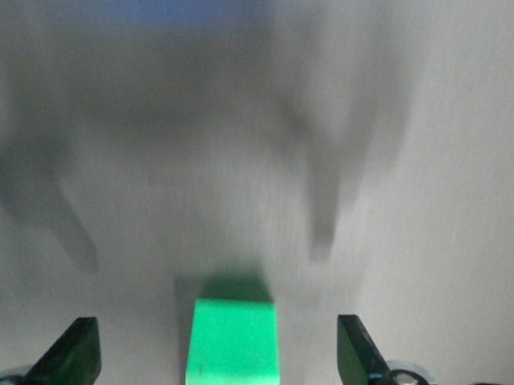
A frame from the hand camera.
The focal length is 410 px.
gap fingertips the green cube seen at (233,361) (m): 0.011
